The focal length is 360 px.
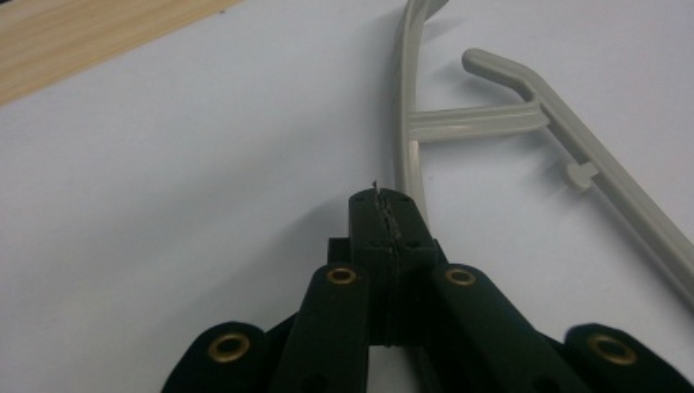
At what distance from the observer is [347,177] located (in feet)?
0.436

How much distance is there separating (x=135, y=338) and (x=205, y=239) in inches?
1.40

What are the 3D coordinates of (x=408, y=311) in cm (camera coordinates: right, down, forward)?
(1.4, 2.6, 7.9)

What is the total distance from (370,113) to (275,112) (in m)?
0.039

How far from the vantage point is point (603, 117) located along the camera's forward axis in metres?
0.148

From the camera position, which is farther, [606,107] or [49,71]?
[49,71]

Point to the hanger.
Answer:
(408, 131)

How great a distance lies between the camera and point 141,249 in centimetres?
12.1

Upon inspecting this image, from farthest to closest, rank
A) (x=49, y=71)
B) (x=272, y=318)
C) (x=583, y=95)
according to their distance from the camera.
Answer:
(x=49, y=71) → (x=583, y=95) → (x=272, y=318)

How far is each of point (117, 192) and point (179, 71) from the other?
0.061 meters

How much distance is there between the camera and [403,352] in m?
0.090

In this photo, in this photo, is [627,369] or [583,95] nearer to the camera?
[627,369]

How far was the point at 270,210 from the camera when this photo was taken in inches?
5.01

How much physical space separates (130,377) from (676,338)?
16.7 cm

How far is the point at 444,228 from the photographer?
0.122 metres

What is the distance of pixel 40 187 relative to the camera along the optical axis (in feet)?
0.420

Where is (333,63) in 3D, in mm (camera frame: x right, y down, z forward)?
(-6, -59, 158)

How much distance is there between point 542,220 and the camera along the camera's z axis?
127mm
